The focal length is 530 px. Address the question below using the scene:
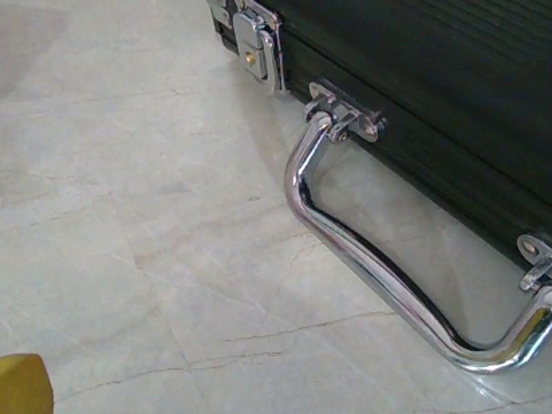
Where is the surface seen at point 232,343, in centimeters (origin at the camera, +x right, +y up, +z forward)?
(-1.4, -4.4, 17.4)

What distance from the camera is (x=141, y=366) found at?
173 mm

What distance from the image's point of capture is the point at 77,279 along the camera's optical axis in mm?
196

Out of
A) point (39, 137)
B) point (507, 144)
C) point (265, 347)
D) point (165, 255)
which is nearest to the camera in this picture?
point (507, 144)

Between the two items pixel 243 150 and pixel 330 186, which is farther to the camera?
pixel 243 150

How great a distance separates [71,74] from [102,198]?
3.55 inches

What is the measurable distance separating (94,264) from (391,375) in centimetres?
11.3

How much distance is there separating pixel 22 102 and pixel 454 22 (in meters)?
0.207

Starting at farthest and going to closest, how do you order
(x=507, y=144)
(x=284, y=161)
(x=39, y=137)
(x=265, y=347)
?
(x=39, y=137), (x=284, y=161), (x=265, y=347), (x=507, y=144)

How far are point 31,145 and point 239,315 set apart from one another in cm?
13.2

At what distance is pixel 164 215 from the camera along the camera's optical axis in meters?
0.209

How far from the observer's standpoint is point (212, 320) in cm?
17.9

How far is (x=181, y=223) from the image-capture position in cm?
20.5

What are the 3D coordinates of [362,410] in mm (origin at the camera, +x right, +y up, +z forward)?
(26, -60, 156)

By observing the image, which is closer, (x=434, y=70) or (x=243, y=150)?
(x=434, y=70)

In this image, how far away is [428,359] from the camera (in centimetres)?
16.3

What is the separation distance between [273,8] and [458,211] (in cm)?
9.9

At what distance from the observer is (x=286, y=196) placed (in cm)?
20.0

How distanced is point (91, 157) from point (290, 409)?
0.139 m

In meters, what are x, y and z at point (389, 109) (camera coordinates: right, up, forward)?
(0.037, 0.032, 0.169)

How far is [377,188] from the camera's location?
0.652 feet

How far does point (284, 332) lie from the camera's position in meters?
0.174

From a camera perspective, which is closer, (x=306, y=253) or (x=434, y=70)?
(x=434, y=70)
